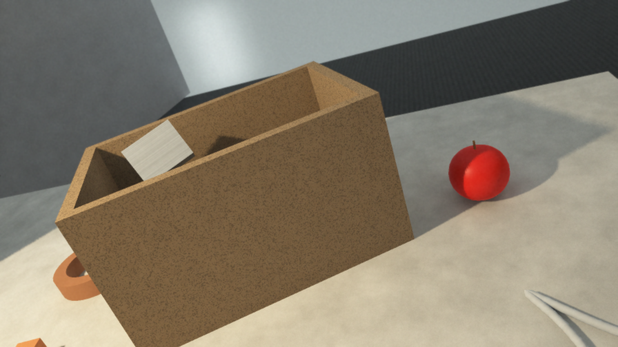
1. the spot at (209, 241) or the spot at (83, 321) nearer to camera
spot at (209, 241)
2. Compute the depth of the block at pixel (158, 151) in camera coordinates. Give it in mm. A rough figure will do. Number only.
486
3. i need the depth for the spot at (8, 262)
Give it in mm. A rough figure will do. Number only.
760
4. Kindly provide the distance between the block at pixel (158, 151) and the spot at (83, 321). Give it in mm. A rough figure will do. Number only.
235
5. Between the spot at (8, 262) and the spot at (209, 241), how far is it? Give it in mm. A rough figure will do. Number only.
513
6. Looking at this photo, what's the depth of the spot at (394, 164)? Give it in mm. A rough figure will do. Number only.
466
